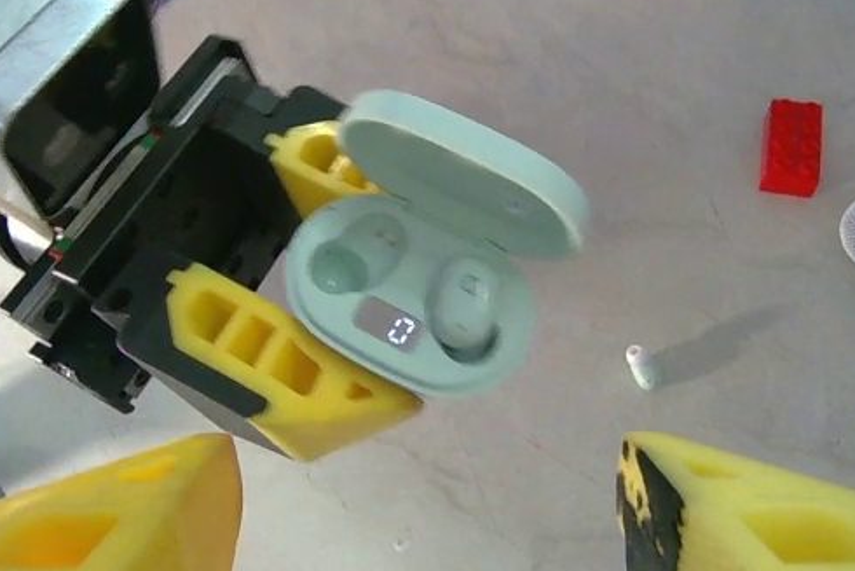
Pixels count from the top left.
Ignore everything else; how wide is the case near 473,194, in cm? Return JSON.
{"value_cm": 5.4}

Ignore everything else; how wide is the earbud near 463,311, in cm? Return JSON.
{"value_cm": 1.6}

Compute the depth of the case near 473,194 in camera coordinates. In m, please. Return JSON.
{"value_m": 0.156}

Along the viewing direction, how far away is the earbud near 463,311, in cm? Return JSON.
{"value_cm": 15.5}

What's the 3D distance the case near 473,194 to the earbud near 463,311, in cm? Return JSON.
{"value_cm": 2.7}

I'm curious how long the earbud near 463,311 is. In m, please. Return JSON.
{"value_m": 0.024}

